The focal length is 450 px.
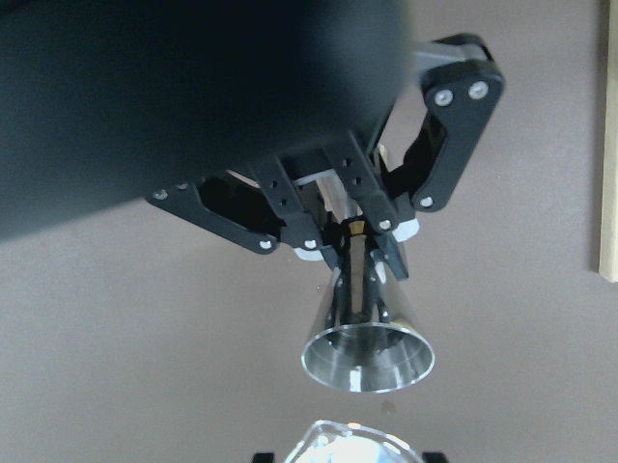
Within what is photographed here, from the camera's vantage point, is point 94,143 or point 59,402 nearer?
point 94,143

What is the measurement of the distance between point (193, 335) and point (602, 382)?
0.37 metres

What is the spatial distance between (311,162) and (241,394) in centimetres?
32.5

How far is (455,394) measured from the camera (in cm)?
41.0

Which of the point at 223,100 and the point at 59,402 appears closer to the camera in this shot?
the point at 223,100

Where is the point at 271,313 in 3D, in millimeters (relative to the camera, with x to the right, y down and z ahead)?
(-34, 72, 390)

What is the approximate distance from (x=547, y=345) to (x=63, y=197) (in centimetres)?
42.1

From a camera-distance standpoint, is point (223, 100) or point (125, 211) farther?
point (125, 211)

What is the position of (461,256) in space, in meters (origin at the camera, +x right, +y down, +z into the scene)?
(0.123, 0.021, 0.364)

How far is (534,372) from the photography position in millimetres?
399

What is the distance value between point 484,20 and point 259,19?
0.983 feet

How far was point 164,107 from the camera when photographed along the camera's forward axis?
6.0 centimetres

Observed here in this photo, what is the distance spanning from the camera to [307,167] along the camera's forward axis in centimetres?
15.7

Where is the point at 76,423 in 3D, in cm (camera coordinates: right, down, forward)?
(-23.2, 19.3, 44.2)

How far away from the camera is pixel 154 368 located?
1.362 ft

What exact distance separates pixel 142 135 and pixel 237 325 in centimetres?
35.2

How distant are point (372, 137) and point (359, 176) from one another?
0.044 feet

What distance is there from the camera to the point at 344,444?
23.6cm

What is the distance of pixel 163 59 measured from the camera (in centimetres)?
5.9

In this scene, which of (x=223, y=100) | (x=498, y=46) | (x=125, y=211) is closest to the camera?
(x=223, y=100)

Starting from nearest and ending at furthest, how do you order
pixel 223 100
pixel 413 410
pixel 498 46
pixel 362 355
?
pixel 223 100 → pixel 362 355 → pixel 498 46 → pixel 413 410

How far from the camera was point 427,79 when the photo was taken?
0.14 meters

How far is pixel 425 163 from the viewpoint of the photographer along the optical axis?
0.524ft
